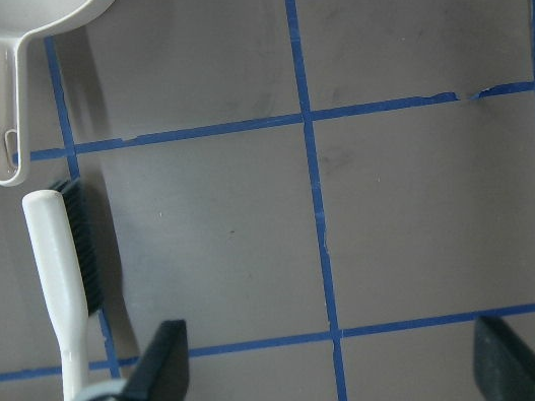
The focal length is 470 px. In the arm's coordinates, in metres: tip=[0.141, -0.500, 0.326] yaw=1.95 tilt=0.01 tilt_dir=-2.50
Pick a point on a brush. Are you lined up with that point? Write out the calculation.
Brush: pixel (55, 212)
Going straight down, the gripper lands at: (307, 187)
Error right in the image ≈ -0.235 m
Error up in the image ≈ -0.012 m
Image right, in the arm's axes = (cos(yaw), sin(yaw)) = (cos(1.95), sin(1.95)) = (-0.370, 0.929)
Image up, in the arm's axes = (-sin(yaw), cos(yaw)) = (-0.929, -0.370)
Move = error right × image right + error up × image up = -0.235 × (-0.370, 0.929) + (-0.012) × (-0.929, -0.370) = (0.098, -0.214) m
Goal = tip + move = (0.141, -0.500) + (0.098, -0.214) = (0.239, -0.714) m
Distance to move = √(0.098² + (-0.214)²) = 0.235 m
Lined up (within 0.02 m)? 0.235 ≥ 0.02, so no
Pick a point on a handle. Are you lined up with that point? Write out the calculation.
Handle: pixel (8, 142)
Going straight down, the gripper lands at: (307, 187)
Error right in the image ≈ -0.269 m
Error up in the image ≈ 0.054 m
Image right, in the arm's axes = (cos(yaw), sin(yaw)) = (cos(1.95), sin(1.95)) = (-0.370, 0.929)
Image up, in the arm's axes = (-sin(yaw), cos(yaw)) = (-0.929, -0.370)
Move = error right × image right + error up × image up = -0.269 × (-0.370, 0.929) + 0.054 × (-0.929, -0.370) = (0.049, -0.270) m
Goal = tip + move = (0.141, -0.500) + (0.049, -0.270) = (0.190, -0.770) m
Distance to move = √(0.049² + (-0.270)²) = 0.274 m
Lined up (within 0.02 m)? 0.274 ≥ 0.02, so no
